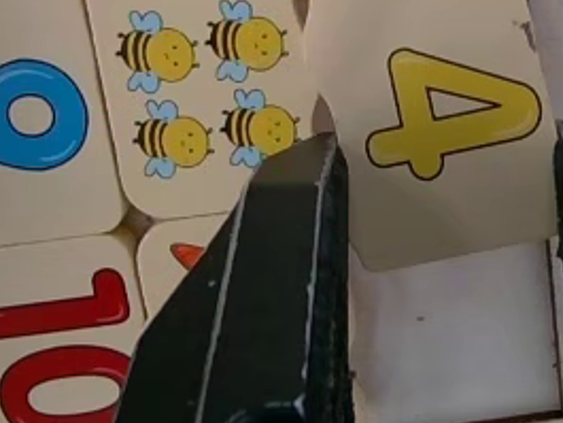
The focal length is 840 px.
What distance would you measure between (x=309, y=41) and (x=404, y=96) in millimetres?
14

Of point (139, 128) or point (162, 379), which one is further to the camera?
point (139, 128)

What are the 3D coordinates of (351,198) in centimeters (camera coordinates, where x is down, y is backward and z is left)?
(-0.2, -10.2, -0.9)

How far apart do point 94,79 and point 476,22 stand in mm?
53

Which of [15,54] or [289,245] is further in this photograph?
[15,54]

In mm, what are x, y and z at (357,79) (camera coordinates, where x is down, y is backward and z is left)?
(-16, -99, -10)

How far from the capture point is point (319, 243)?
3.04 inches

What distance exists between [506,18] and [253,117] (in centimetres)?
3.8

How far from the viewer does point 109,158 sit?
120 mm

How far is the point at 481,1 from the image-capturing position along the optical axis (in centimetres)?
9.6

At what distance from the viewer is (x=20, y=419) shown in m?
0.137

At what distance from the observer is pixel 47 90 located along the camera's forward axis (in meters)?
0.116

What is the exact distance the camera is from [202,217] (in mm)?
122

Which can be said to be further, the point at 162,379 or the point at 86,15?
the point at 86,15

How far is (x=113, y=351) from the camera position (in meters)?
0.131

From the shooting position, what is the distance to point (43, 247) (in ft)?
0.413

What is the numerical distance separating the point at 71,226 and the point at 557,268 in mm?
72

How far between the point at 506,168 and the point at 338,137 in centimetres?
2.1

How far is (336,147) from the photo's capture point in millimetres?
99

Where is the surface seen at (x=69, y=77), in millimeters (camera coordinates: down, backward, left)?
(-19, -116, 29)
